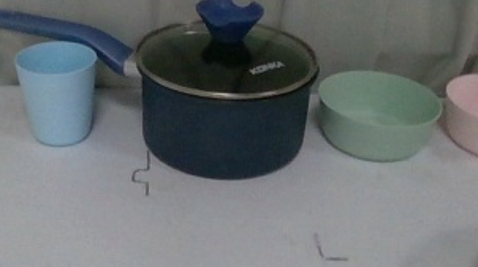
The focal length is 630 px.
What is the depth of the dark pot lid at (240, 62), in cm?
57.8
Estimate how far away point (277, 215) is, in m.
0.542
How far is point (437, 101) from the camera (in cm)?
62.6
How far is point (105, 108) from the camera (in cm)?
69.6
